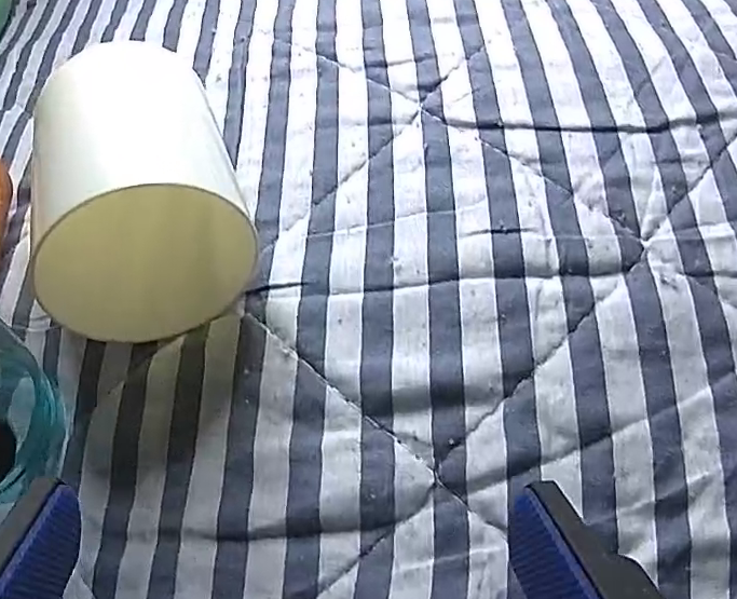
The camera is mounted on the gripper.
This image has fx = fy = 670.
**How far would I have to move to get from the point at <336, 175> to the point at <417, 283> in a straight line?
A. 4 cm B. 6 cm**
B

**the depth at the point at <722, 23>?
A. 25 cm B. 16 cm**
A

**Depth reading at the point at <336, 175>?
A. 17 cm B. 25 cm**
B

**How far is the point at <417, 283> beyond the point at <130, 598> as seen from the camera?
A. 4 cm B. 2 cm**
A

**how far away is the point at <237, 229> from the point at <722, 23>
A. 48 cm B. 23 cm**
B

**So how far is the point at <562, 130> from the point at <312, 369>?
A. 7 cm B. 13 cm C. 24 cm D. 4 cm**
B

